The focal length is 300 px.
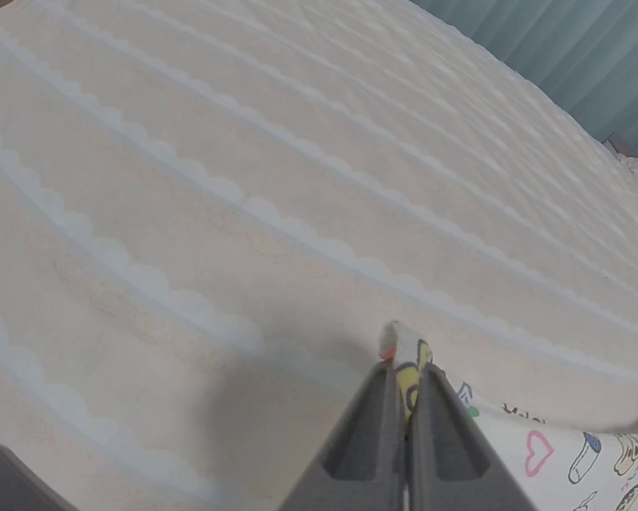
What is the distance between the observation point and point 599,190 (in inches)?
17.62

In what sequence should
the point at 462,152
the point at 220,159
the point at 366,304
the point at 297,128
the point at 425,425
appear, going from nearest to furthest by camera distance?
the point at 425,425 → the point at 366,304 → the point at 220,159 → the point at 297,128 → the point at 462,152

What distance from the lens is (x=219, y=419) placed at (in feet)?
0.467

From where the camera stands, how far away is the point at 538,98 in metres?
0.624

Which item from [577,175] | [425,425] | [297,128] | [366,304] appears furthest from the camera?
[577,175]

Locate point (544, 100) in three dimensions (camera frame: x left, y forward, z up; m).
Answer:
(-0.666, 0.640, 0.467)

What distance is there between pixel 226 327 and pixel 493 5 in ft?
4.364

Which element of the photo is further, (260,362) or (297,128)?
(297,128)

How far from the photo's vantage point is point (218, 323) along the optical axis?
164 millimetres

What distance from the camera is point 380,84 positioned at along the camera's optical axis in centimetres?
33.6

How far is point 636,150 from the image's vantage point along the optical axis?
0.902m

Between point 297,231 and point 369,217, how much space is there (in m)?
0.060

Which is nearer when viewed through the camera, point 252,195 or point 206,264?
point 206,264

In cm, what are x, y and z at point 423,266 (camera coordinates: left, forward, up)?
(-8.0, 21.9, -0.9)

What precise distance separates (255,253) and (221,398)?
0.085 meters

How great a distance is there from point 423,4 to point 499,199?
1091 mm

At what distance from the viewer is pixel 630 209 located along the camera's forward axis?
1.577ft

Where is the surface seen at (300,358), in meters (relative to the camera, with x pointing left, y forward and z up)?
(0.012, 0.167, -0.057)

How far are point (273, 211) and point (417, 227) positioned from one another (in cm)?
11.6

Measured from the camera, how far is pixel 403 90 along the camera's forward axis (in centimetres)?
34.7

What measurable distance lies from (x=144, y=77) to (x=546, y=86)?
1412mm

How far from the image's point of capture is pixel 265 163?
224mm

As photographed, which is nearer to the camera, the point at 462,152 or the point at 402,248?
the point at 402,248
